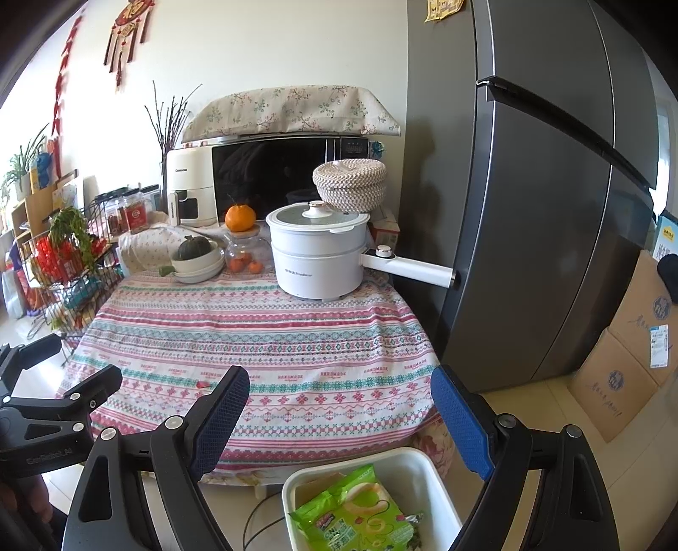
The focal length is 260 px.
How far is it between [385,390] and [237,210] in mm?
533

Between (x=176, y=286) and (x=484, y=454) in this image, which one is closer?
(x=484, y=454)

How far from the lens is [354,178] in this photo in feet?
1.62

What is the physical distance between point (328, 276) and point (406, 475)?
16.34 inches

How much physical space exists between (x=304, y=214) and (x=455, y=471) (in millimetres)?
720

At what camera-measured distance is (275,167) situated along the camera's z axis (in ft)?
2.05

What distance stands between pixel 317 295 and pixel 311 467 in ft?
1.16

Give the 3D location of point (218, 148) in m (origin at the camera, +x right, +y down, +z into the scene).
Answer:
(-0.339, -0.411, 0.577)

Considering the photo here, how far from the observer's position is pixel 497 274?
18.10 inches

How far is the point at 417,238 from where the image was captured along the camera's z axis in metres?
0.77

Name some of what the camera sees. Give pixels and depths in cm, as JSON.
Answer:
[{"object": "green snack bag", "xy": [356, 515], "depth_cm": 26.3}, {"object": "white bin", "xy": [418, 462], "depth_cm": 33.1}]

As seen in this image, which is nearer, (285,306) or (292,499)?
(292,499)

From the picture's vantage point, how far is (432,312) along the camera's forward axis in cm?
65.6

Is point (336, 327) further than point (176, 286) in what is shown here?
No

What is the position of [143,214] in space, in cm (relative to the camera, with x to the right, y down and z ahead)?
(-74.5, -31.6, 74.0)

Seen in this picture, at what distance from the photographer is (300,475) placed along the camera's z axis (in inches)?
11.89

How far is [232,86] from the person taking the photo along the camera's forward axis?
0.72 metres

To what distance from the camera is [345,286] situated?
57.9 cm
